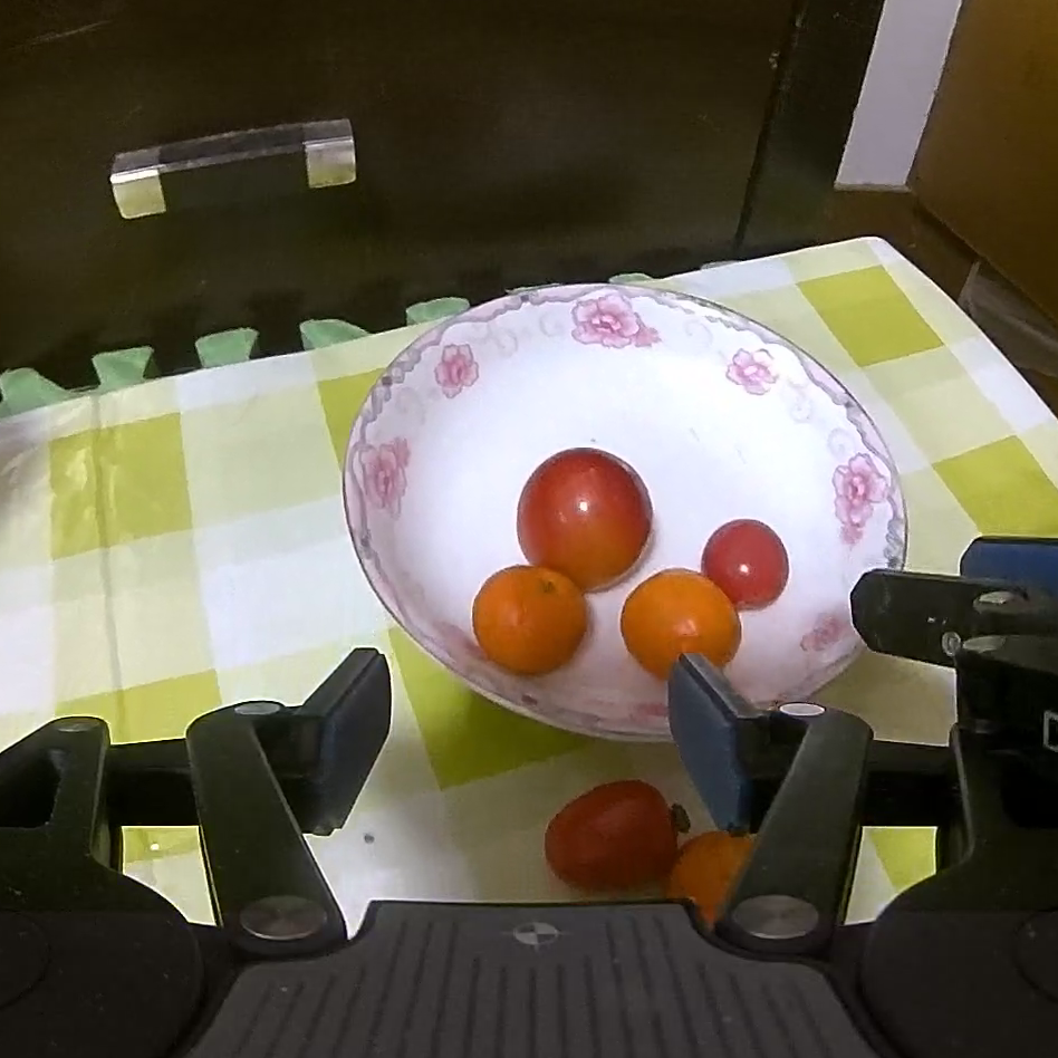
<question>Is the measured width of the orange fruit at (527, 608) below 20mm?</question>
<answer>nope</answer>
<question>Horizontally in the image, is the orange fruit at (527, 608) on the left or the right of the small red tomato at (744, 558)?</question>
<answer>left</answer>
